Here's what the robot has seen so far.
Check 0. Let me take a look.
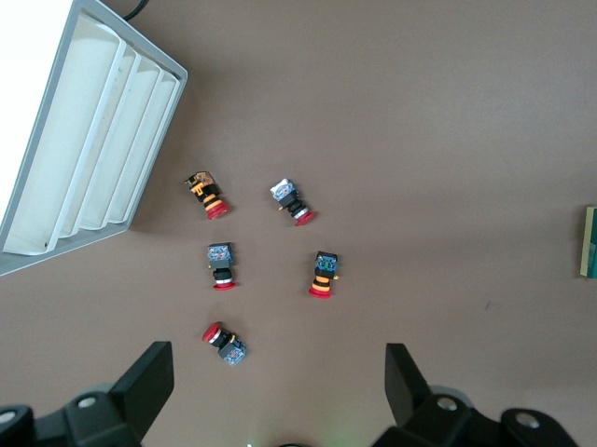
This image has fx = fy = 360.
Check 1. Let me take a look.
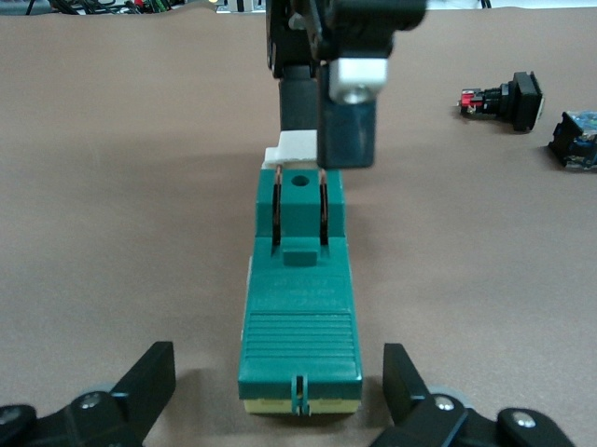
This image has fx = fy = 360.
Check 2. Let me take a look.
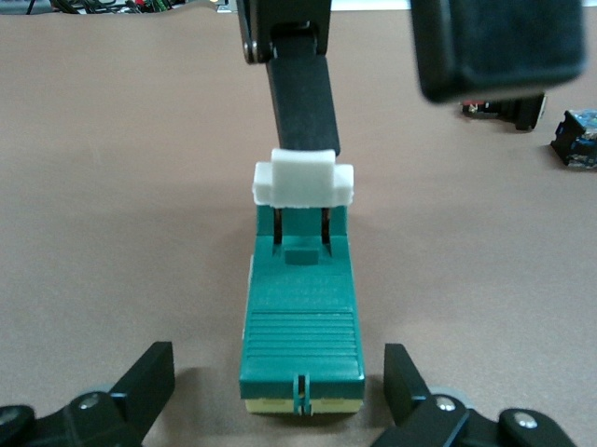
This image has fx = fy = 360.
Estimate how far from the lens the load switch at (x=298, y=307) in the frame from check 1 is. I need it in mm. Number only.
138
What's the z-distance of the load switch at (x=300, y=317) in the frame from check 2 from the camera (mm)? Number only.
134
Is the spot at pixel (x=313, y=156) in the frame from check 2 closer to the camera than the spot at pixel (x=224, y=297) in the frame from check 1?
Yes.
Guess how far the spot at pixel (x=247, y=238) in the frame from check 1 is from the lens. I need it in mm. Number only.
207
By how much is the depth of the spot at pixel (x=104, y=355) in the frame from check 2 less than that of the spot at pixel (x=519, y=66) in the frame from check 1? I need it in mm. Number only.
264
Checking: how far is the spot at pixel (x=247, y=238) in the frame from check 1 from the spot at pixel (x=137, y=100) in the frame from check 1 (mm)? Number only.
227
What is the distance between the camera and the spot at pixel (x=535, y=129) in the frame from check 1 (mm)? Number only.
306
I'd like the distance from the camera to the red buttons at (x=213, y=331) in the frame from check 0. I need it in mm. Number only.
629
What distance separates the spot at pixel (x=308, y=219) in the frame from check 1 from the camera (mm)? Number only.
163
